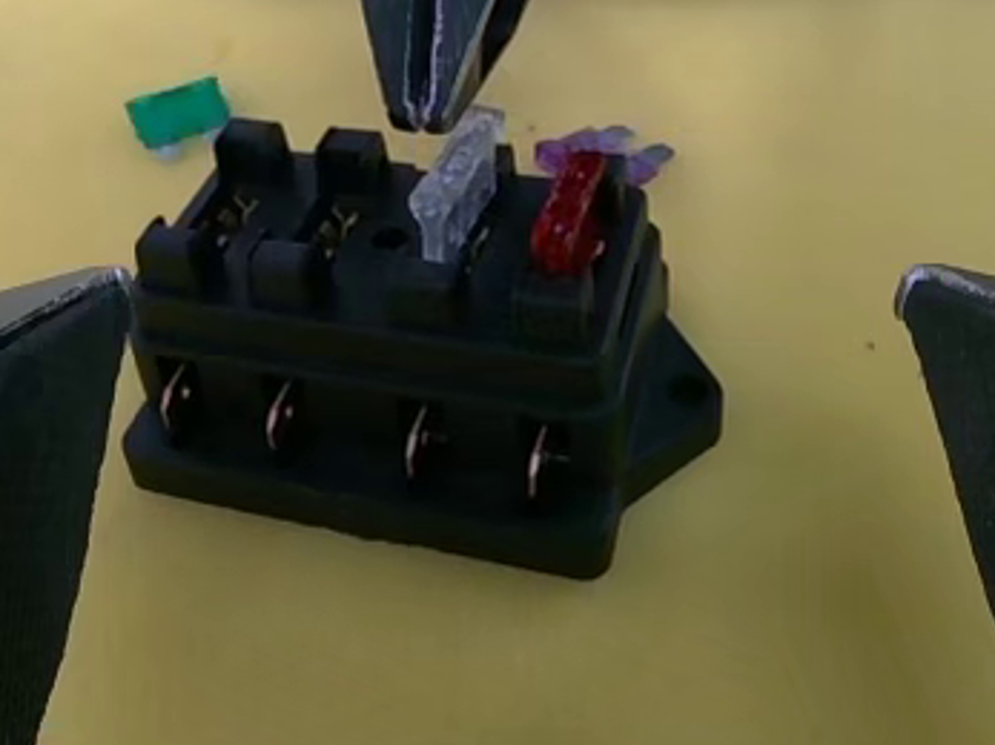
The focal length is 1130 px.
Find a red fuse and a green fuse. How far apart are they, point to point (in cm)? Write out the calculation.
Red fuse: pixel (566, 233), depth ≈ 12.7 cm
Green fuse: pixel (190, 110), depth ≈ 21.4 cm
Offset across the image ≈ 6.2 cm
Depth offset = 21.4 - 12.7 = 8.7 cm
Distance = √(offset across the image² + depth offset²) = √(6.2² + 8.7²) = 10.7 cm
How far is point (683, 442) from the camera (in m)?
0.14
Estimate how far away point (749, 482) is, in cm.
13.4
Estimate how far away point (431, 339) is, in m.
0.13
